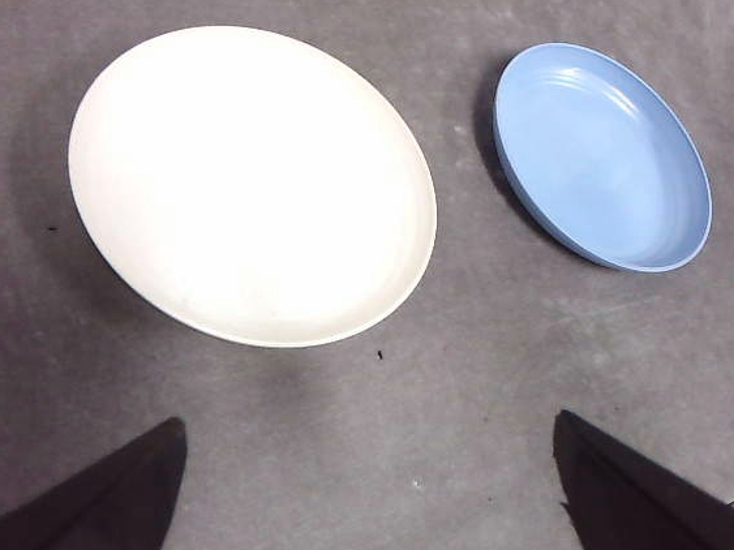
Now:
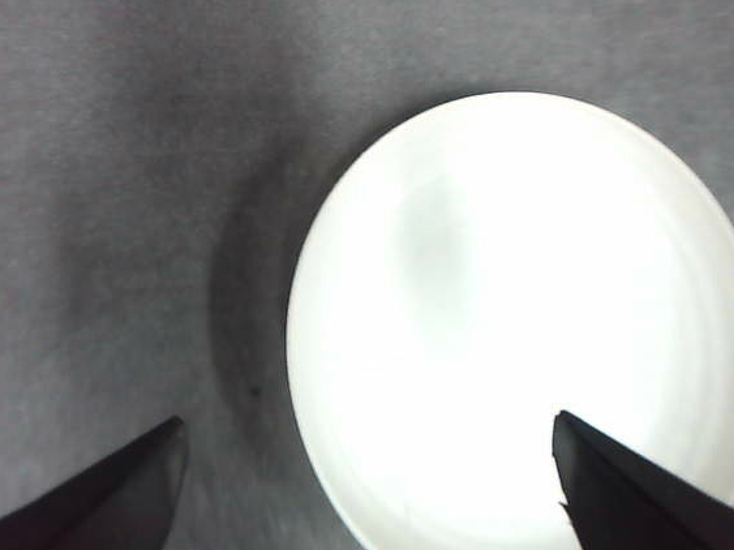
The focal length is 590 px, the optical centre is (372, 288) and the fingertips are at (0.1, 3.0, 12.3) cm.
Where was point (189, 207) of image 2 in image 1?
out of view
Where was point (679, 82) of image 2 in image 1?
[363, 44]
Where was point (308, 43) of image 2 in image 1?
[81, 9]
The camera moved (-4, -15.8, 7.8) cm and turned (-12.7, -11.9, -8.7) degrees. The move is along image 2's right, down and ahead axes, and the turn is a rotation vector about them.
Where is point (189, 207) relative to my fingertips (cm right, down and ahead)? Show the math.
In image 1: out of view, so can't triangulate
Estimated depth ≈ 23.5 cm
Right of the camera = (x − centre x) × depth / focal length = (189 − 372) × 23.5 / 590 = -7.3 cm
Down from the camera = (y − centre y) × depth / focal length = (207 − 288) × 23.5 / 590 = -3.2 cm
Offset = (right, down, depth) − fingertips = (-7.3, -3.2, 23.5) − (0.1, 3.0, 12.3) = (-7.4, -6.2, 11.2) cm
Is that point where the fingertips would close? no
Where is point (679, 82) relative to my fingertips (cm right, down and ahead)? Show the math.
In image 1: (363, 44)
Lens distortion: small
Corrected for the turn = (363, 44) rotated by (12.7, 11.9, 8.7) degrees = (549, -125)
Disparity in y = -125 − 82 = -207 px
Pixels from centre = -125 − 288 = -413 px
Depth = (focal length × move down − pixels from centre × move ahead) / disparity = (590 × (-15.8) − (-413) × 7.8) / (-207) = (-9322 − (-3221.4)) / (-207) = -6100.6 / (-207) = 29.5 cm
Right of the camera ≈ 15.2 cm
Down from the camera ≈ -10.2 cm
Offset = (right, down, depth) − fingertips = (15.2, -10.2, 29.5) − (0.1, 3.0, 12.3) = (15.1, -13.2, 17.2) cm
Is that point where the fingertips would close? no
